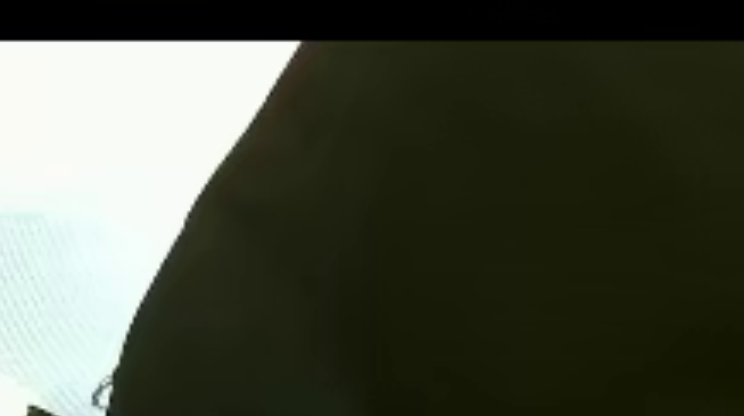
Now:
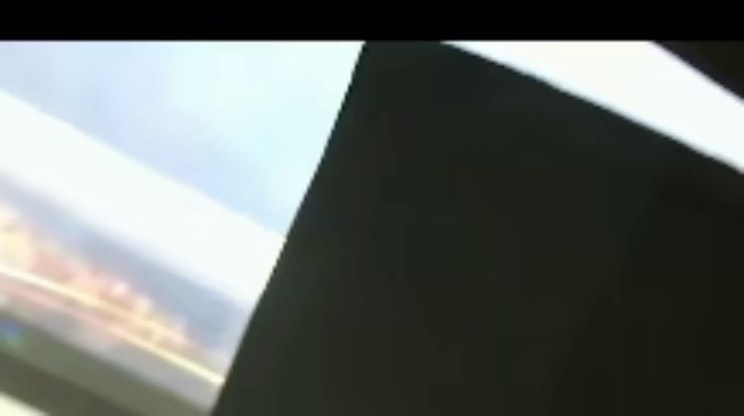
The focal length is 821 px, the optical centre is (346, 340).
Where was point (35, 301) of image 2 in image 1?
out of view
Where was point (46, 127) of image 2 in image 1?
out of view
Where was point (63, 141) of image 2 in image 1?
out of view
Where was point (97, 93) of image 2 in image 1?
out of view
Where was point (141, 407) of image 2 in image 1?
out of view
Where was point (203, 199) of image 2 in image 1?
out of view
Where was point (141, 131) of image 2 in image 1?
out of view
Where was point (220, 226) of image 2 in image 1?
out of view
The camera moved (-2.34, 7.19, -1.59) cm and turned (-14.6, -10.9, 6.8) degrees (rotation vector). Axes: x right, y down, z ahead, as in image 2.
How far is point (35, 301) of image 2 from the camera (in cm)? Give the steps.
Match in image 1: out of view, so can't triangulate
Depth by eye ≈ 31.9 cm
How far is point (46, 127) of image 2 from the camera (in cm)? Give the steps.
Match in image 1: out of view, so can't triangulate
Depth by eye ≈ 28.9 cm
